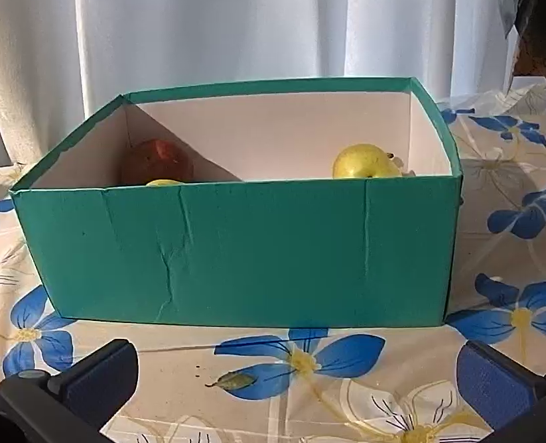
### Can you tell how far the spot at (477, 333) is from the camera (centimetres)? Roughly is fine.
about 30 cm

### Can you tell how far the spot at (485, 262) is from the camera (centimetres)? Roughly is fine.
about 36 cm

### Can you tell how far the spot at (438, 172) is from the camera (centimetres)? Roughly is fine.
about 35 cm

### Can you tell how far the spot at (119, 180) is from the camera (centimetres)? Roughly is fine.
about 47 cm

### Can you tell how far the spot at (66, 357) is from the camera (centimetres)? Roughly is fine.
about 31 cm

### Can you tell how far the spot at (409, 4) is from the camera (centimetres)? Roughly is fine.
about 58 cm

